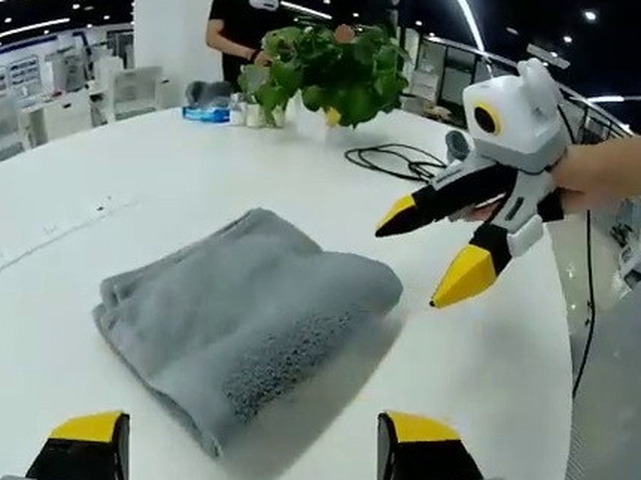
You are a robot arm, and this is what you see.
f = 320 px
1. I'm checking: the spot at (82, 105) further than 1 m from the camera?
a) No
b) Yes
b)
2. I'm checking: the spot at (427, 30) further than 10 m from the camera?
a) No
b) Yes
a)
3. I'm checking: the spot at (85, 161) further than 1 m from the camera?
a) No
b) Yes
a)
